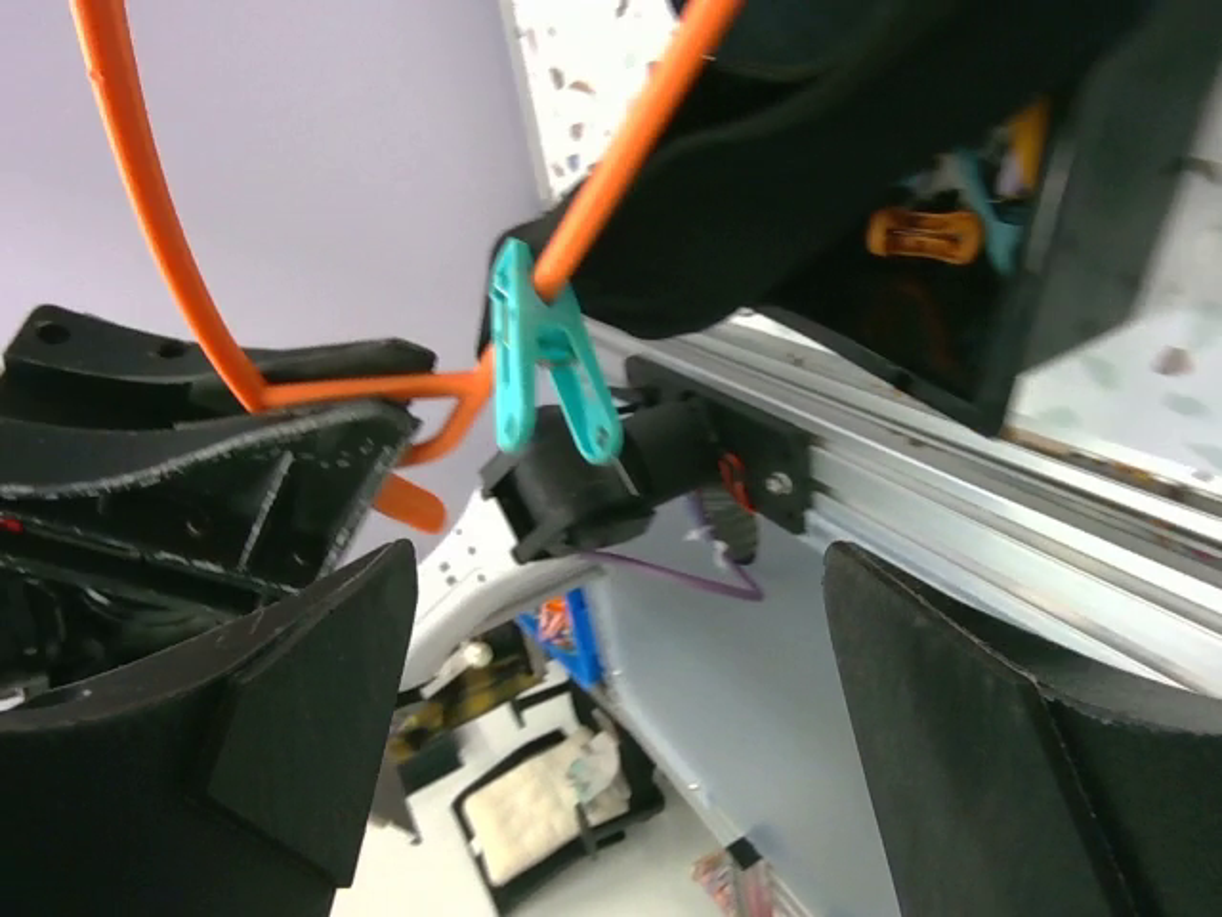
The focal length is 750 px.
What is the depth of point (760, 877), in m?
0.739
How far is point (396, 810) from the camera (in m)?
0.980
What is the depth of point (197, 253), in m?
0.577
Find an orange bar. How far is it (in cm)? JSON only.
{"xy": [631, 142], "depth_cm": 13.9}
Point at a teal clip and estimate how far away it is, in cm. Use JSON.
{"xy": [543, 356], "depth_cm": 17.1}
